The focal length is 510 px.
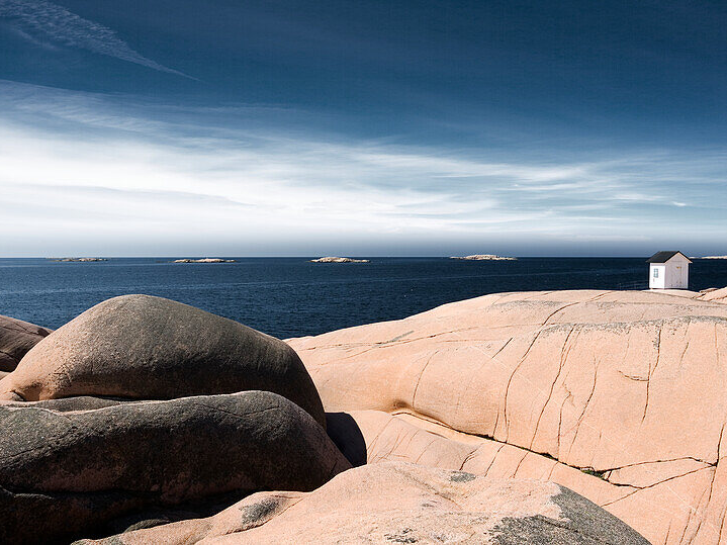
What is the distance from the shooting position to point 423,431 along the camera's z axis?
11166mm

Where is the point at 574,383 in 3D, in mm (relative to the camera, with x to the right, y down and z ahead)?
(4245, 2242, 10288)

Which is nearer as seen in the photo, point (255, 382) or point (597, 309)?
point (255, 382)

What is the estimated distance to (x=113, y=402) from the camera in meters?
7.77

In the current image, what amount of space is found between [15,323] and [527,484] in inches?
862

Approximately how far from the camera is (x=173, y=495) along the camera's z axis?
607cm

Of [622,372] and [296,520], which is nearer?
[296,520]

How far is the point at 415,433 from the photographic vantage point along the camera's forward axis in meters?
11.1

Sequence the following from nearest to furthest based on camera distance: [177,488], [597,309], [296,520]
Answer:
[296,520], [177,488], [597,309]

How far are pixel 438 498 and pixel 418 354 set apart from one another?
821 centimetres

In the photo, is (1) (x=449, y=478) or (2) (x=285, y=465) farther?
(2) (x=285, y=465)

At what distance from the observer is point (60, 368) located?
8960 mm

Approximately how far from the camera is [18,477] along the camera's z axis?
539cm

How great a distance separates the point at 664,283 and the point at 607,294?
34885 mm

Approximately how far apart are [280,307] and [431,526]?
60.0m

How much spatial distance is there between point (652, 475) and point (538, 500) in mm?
4742

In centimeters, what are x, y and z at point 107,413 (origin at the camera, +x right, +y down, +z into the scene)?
(-304, 168, 614)

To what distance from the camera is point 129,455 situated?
5.99 m

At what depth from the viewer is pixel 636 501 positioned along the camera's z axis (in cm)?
812

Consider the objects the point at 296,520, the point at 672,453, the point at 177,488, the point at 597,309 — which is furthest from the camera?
the point at 597,309

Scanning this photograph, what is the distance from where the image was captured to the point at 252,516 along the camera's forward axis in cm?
545

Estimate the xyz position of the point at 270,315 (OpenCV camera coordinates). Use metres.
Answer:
(-10.00, 4.72, 55.43)

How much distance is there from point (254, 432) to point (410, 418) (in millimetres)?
6124
